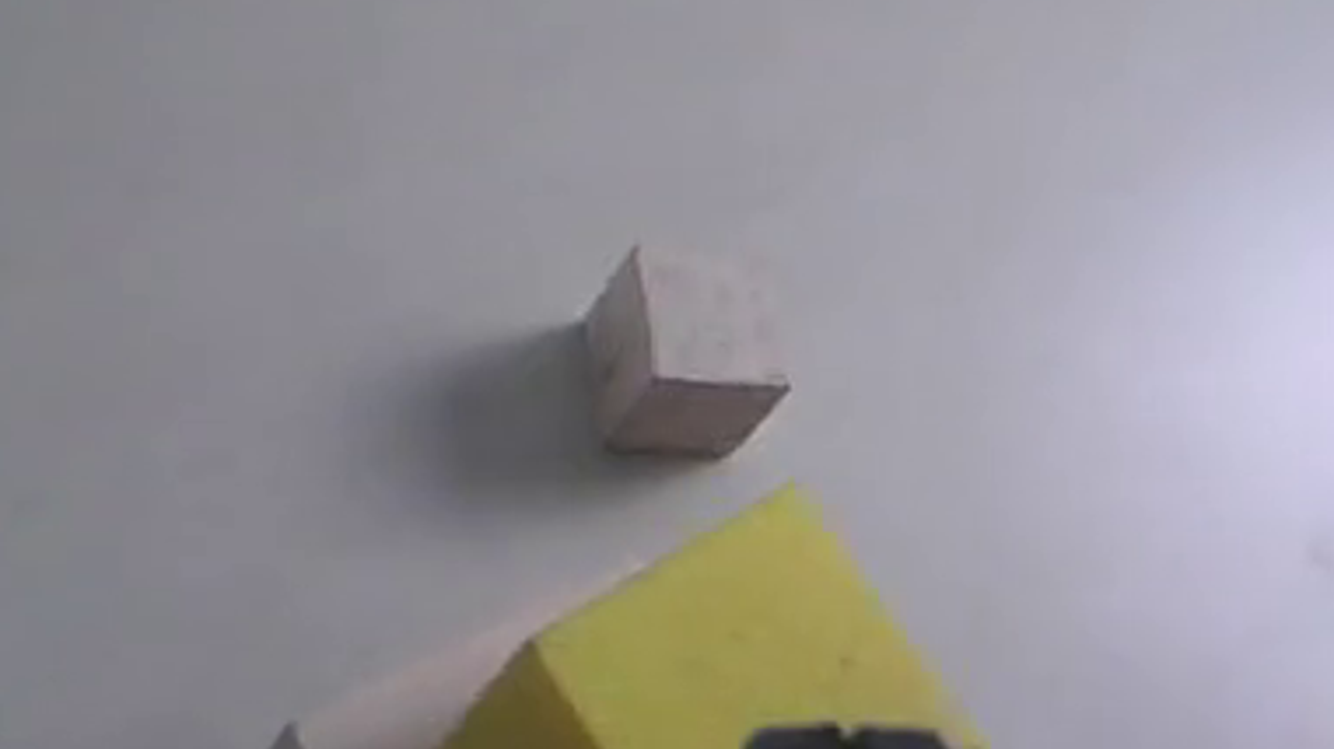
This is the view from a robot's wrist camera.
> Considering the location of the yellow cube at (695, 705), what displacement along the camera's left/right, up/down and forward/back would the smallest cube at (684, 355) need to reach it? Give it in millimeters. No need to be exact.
Right by 16 millimeters, down by 59 millimeters, back by 153 millimeters
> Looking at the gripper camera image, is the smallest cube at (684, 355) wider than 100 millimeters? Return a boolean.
False
